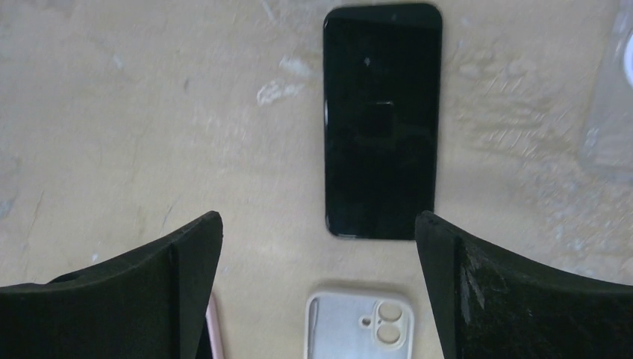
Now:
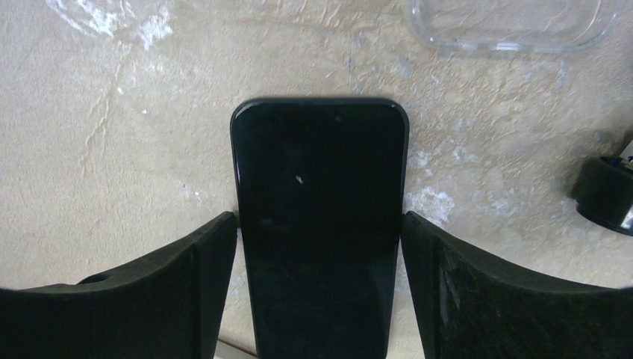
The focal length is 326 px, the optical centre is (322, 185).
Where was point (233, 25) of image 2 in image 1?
[468, 150]
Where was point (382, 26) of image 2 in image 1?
[560, 160]
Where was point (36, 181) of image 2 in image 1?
[312, 226]
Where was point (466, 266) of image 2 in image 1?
on the gripper
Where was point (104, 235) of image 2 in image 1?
[341, 268]
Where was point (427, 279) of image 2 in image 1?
on the gripper
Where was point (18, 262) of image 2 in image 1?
[276, 279]
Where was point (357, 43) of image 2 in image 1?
[543, 168]
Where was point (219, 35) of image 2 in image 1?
[458, 154]
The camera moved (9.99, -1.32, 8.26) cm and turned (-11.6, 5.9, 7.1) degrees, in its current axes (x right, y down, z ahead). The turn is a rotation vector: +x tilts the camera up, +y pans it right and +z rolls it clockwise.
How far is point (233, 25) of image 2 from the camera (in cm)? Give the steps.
Same point in image 1: (468, 150)
Lens distortion: small
With the camera's turn undone = (468, 150) rotated by (11.6, -5.9, -7.1) degrees = (426, 67)
Shift in x = 426 - 233 = 193 px
Pixels from centre = 426 - 322 = 104 px
Depth = (focal length * move right - pixels from centre * move ahead) / shift = (326 * 9.99 - 104 * 8.26) / 193 = (3256.74 - 859.04) / 193 = 2397.7 / 193 = 12.4 cm
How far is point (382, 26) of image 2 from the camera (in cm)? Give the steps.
Same point in image 1: (560, 160)
Lens distortion: small
With the camera's turn undone = (560, 160) rotated by (11.6, -5.9, -7.1) degrees = (512, 69)
Shift in x = 512 - 382 = 130 px
Pixels from centre = 512 - 322 = 190 px
Depth = (focal length * move right - pixels from centre * move ahead) / shift = (326 * 9.99 - 190 * 8.26) / 130 = (3256.74 - 1569.4) / 130 = 1687.34 / 130 = 13.0 cm
